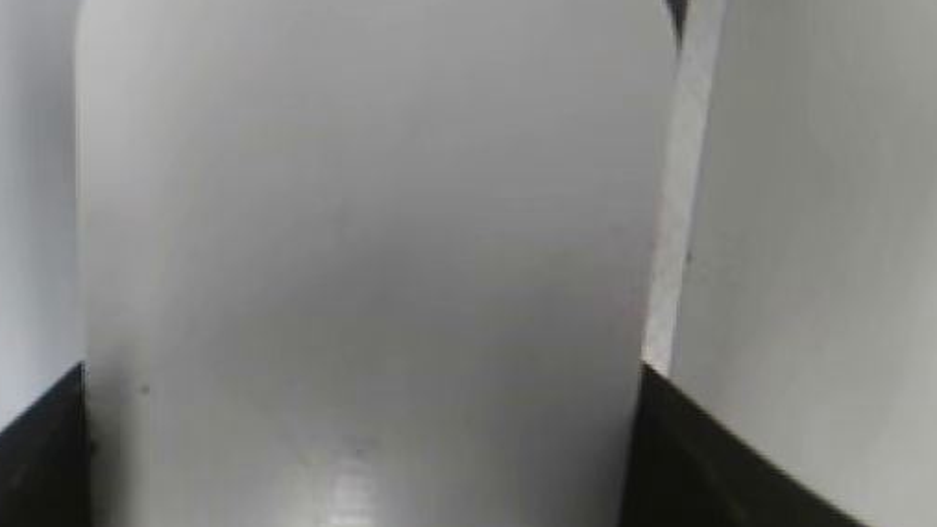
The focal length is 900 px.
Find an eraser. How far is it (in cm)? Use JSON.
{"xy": [357, 219], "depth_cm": 9.4}
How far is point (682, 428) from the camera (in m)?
0.097
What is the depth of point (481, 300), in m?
0.096
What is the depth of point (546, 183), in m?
0.094
